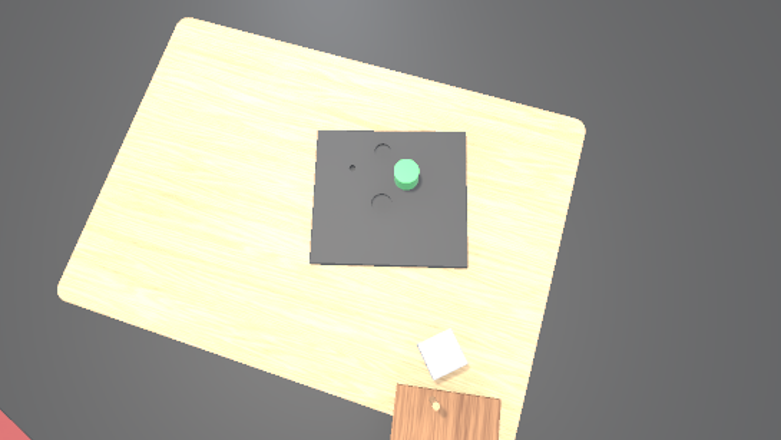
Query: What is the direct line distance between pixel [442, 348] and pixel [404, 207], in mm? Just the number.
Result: 126
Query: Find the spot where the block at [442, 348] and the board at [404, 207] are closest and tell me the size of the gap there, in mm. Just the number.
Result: 51
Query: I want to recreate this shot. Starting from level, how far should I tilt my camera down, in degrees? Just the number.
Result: 78
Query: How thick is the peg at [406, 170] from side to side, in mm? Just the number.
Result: 22
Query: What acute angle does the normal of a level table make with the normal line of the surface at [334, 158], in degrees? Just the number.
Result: 0
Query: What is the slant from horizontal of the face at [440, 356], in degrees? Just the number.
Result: 0
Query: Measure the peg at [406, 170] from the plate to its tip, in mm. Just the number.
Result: 23
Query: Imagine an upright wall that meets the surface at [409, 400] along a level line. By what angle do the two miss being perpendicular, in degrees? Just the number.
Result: 0
